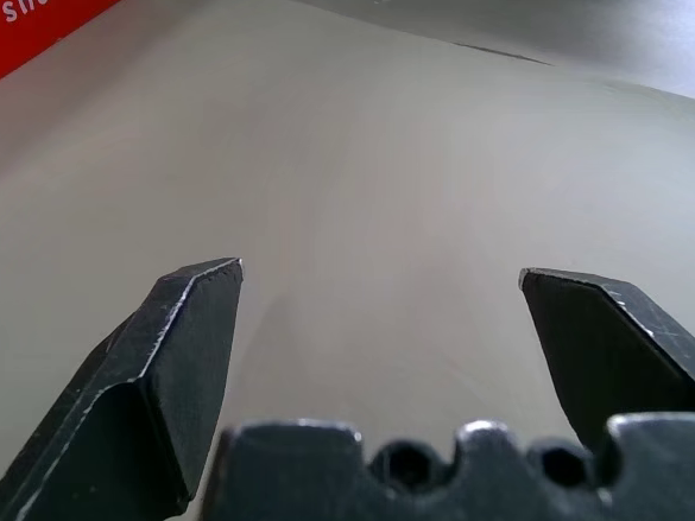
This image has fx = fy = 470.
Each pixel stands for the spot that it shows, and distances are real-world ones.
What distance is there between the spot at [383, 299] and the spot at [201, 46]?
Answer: 15.3cm
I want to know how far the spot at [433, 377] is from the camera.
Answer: 11.0cm
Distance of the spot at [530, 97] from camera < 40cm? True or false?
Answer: True
